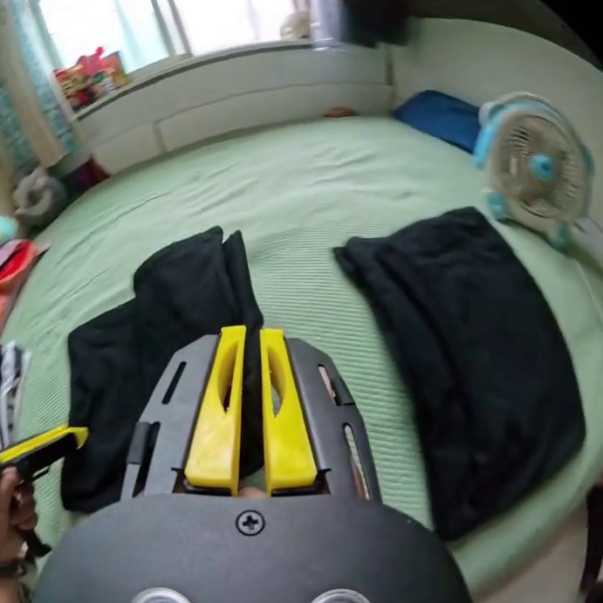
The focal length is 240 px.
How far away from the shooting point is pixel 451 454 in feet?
0.547

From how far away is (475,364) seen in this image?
0.197m

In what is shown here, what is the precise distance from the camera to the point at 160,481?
4.5 cm

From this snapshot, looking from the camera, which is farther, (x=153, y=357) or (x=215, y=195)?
(x=215, y=195)

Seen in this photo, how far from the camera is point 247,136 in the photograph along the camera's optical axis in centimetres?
97.6

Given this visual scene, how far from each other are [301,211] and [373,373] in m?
0.329

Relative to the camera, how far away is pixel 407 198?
18.78 inches

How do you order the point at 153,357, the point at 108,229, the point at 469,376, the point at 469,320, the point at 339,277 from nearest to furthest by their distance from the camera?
1. the point at 469,376
2. the point at 469,320
3. the point at 153,357
4. the point at 339,277
5. the point at 108,229

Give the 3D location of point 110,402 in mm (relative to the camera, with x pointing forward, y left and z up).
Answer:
(225, 239, -122)

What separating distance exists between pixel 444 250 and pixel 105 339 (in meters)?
0.496

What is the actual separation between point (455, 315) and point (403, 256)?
97 mm

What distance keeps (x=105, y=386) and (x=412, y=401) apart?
373mm

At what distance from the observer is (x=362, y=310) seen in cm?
30.2

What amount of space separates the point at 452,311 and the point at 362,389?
126 millimetres

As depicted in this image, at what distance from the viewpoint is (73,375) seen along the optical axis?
9.35 inches

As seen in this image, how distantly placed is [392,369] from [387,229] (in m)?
0.249

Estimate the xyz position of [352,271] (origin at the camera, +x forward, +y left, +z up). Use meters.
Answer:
(0.332, -0.069, 0.041)

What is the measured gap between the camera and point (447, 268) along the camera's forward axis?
0.899 feet

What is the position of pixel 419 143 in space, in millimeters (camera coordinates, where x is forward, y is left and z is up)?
(753, -440, 575)

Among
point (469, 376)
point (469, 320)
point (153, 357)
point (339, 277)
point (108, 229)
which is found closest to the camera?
point (469, 376)

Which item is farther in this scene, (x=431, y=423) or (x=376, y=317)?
(x=376, y=317)

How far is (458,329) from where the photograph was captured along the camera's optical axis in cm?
22.3

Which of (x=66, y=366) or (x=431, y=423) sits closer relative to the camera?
(x=431, y=423)
